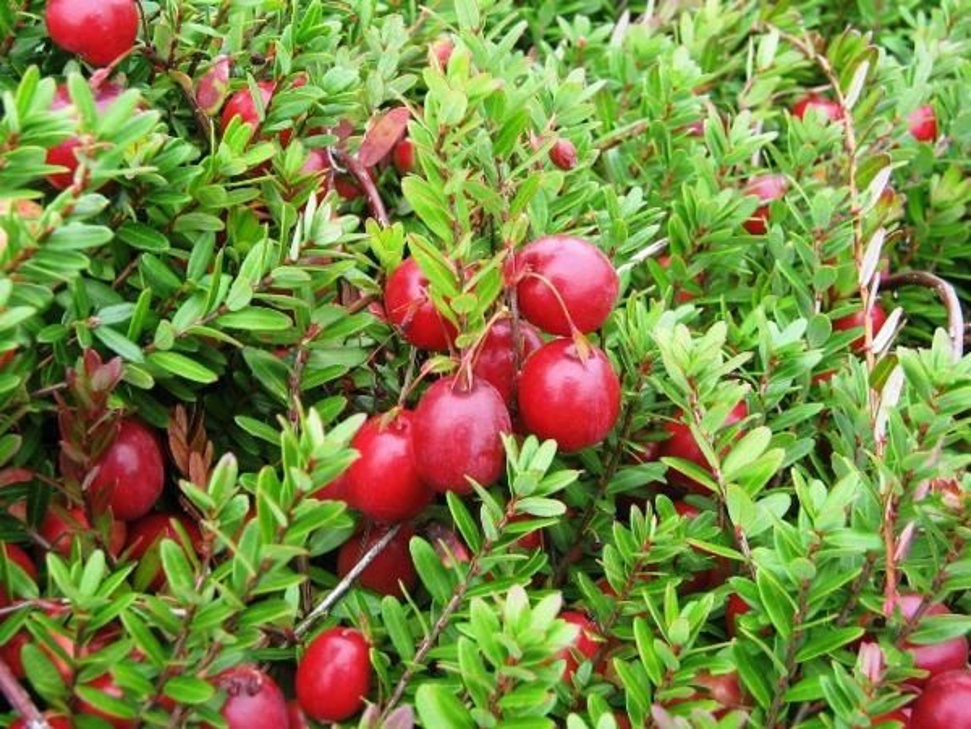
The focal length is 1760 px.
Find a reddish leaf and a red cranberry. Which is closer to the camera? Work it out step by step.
Reddish leaf: at (384, 135), depth: about 32.3 cm
Red cranberry: at (460, 434), depth: about 26.7 cm
Comparison: 26.7 < 32.3
Closer: red cranberry
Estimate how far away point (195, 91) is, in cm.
31.4
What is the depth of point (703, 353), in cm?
28.8
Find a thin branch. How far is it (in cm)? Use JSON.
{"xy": [345, 584], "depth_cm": 28.1}
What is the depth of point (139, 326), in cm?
27.9
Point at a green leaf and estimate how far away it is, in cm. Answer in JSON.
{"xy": [183, 366], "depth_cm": 27.8}
